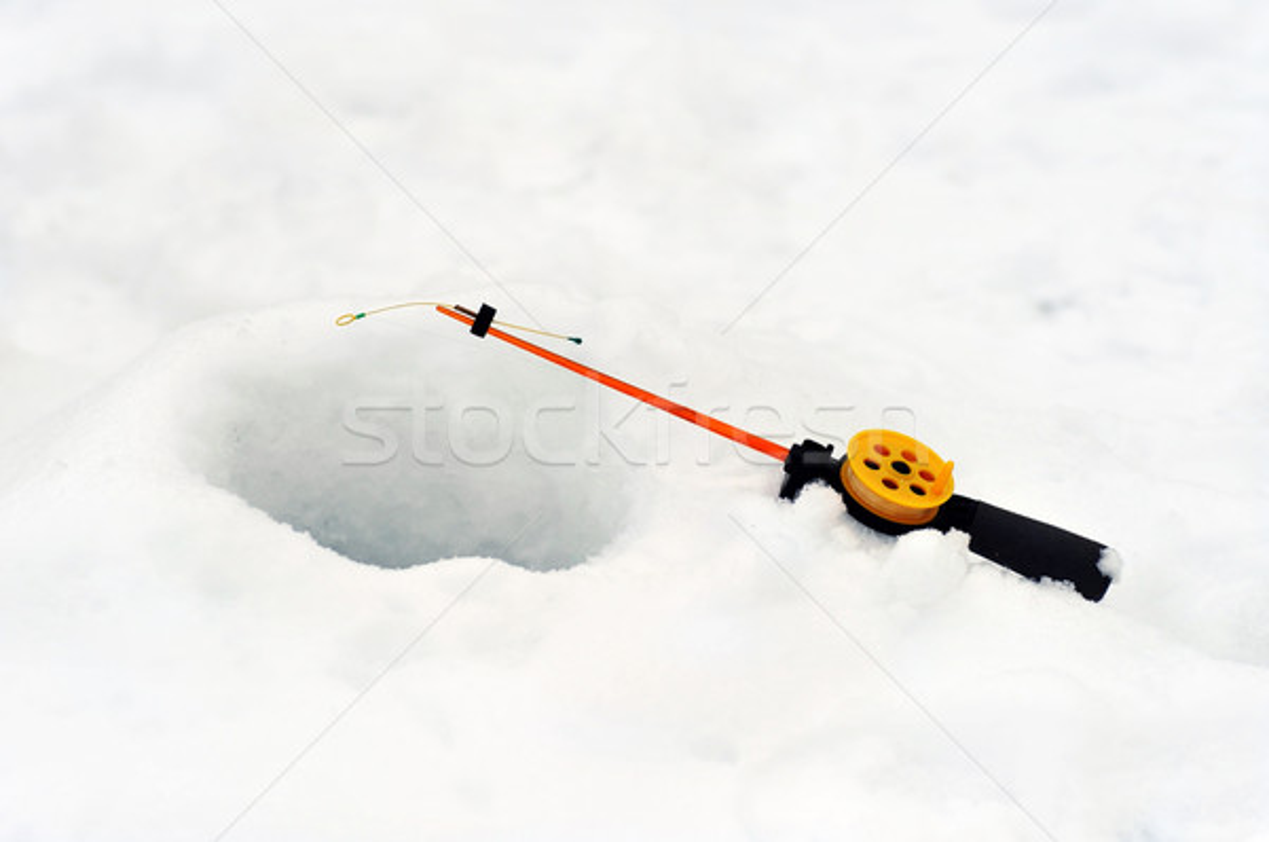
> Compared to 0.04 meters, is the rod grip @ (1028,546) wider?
No.
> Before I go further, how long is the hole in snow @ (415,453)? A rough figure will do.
0.26 meters.
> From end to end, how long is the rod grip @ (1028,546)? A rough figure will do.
0.09 meters.
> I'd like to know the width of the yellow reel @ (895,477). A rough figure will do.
0.06 meters.
